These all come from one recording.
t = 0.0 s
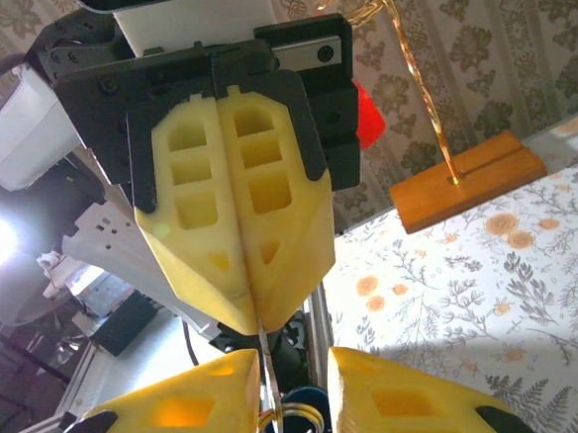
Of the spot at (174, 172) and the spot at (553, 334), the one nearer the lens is the spot at (174, 172).
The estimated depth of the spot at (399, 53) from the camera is 61.7 cm.
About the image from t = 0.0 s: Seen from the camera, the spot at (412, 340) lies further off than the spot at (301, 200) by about 37.0 cm.
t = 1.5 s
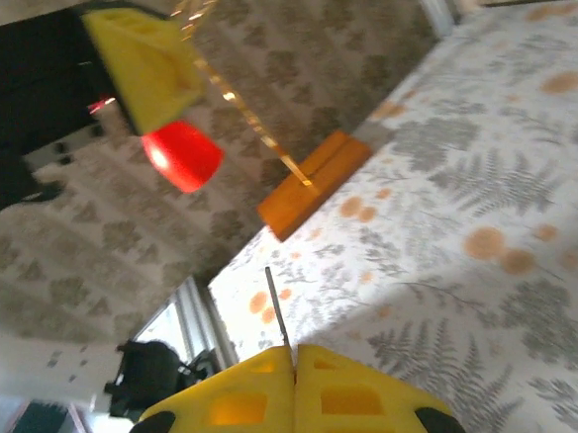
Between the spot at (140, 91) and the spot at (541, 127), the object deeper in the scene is the spot at (541, 127).
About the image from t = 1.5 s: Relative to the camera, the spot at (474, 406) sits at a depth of 32.3 cm.
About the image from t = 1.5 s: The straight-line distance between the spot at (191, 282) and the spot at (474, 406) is 56.4 cm.
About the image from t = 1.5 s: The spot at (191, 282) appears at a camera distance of 76.4 cm.
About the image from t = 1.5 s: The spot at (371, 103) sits 79.4 cm from the camera.
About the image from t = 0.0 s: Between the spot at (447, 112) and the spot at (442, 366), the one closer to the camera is the spot at (442, 366).
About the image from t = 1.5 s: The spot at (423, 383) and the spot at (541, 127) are 32.7 cm apart.
